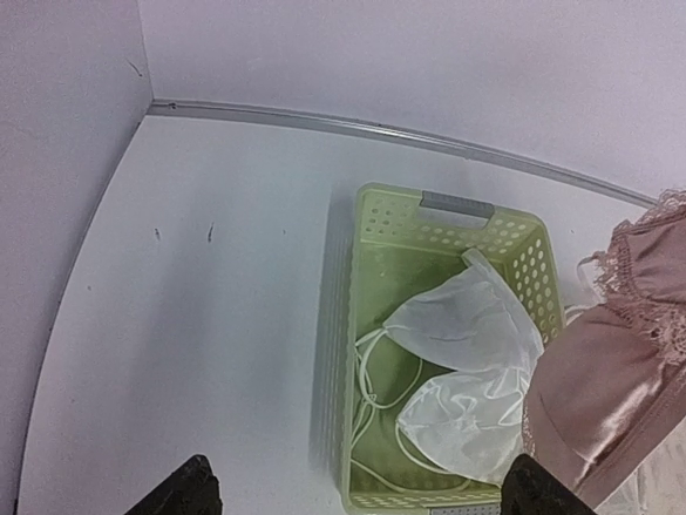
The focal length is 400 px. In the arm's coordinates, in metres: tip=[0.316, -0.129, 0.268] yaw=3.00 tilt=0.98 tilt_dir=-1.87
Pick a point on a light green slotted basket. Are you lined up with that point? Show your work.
Light green slotted basket: at (407, 251)
Going straight down, the gripper lands at: (295, 481)
Gap right in the picture ~ 0.107 m
Gap up in the picture ~ 0.243 m
Picture right, in the arm's axes = (cos(yaw), sin(yaw)) = (cos(3.00), sin(3.00)) = (-0.990, 0.141)
Picture up, in the arm's axes = (-sin(yaw), cos(yaw)) = (-0.141, -0.990)
Move = gap right * picture right + gap up * picture up = 0.107 * (-0.990, 0.141) + 0.243 * (-0.141, -0.990) = (-0.140, -0.225) m
New position = tip + move = (0.316, -0.129) + (-0.140, -0.225) = (0.176, -0.354) m
Length of the move = sqrt((-0.140)**2 + (-0.225)**2) = 0.265 m
Lined up (within 0.02 m)? 0.265 >= 0.02, so no
